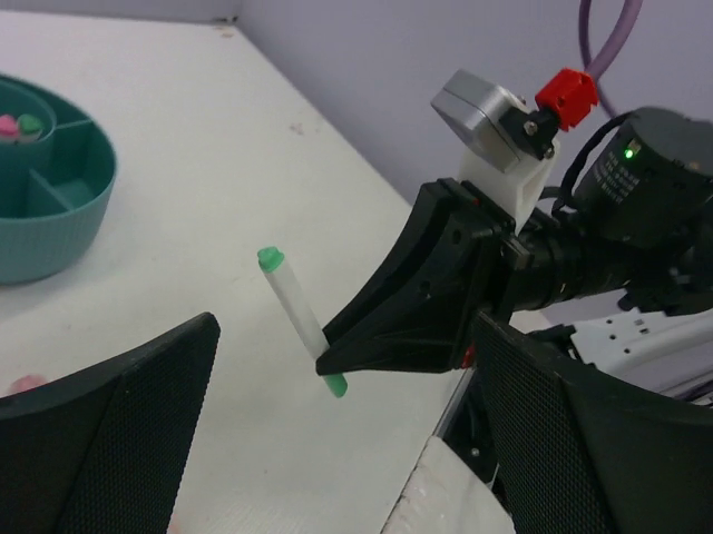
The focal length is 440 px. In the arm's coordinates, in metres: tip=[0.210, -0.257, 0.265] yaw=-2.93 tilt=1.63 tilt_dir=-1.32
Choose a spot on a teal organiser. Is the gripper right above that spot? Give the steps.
Teal organiser: pixel (58, 175)
Where the gripper would land: (154, 528)
Gap right in the image ≈ -0.169 m
Gap up in the image ≈ 0.230 m
Image right, in the arm's axes = (cos(yaw), sin(yaw)) = (cos(-2.93), sin(-2.93)) = (-0.978, -0.210)
Image up, in the arm's axes = (-sin(yaw), cos(yaw)) = (0.210, -0.978)
Move = gap right · image right + gap up · image up = -0.169 · (-0.978, -0.210) + 0.230 · (0.210, -0.978) = (0.214, -0.189) m
Goal = tip + move = (0.210, -0.257) + (0.214, -0.189) = (0.424, -0.446) m
Distance to move = √(0.214² + (-0.189)²) = 0.286 m
Lined up (within 0.02 m)? 0.286 ≥ 0.02, so no
